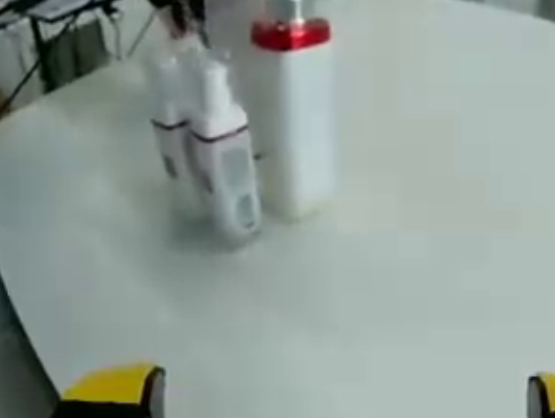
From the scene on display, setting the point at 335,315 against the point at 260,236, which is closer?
the point at 335,315

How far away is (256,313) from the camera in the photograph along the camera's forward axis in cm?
21.4

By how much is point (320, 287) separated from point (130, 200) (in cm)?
17.1

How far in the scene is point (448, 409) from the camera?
0.156 metres

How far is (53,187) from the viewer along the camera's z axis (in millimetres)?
332

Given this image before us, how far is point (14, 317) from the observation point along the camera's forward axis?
0.746ft

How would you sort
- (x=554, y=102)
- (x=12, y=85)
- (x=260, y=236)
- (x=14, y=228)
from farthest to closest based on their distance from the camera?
(x=12, y=85) → (x=554, y=102) → (x=14, y=228) → (x=260, y=236)

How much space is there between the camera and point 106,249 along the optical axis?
0.862 feet

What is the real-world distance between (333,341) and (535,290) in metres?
0.126

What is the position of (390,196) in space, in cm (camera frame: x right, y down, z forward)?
(8.1, -0.9, 27.8)

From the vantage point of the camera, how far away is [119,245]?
26.4cm

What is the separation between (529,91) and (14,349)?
58.6cm

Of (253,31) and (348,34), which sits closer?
(253,31)

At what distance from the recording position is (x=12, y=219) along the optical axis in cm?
30.1

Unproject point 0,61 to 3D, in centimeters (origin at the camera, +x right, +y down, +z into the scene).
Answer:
(-119.7, -58.9, 129.1)

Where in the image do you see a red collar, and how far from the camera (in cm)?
(292, 34), 19.2 cm

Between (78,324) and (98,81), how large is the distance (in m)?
0.457

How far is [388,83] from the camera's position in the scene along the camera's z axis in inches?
17.22
